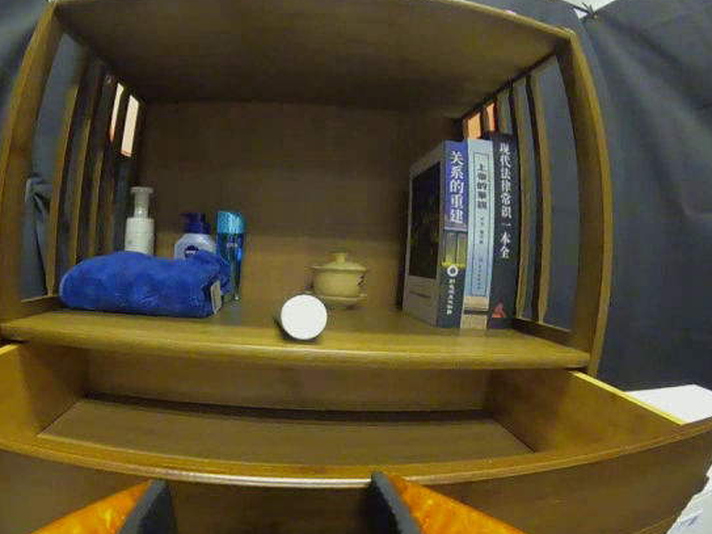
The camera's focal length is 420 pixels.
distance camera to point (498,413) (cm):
50.9
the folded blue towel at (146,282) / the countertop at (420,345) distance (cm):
31.1
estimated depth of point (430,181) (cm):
57.2
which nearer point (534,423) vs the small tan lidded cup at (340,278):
point (534,423)
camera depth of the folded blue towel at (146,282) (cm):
43.9
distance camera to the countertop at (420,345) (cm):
39.4
